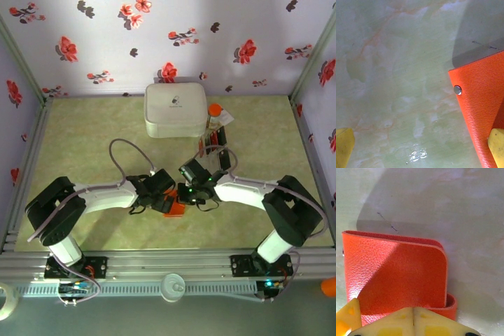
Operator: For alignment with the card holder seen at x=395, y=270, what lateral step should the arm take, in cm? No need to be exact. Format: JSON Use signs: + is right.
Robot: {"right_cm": -1}
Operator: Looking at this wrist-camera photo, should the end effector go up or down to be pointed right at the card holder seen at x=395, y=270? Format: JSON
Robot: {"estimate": "up"}
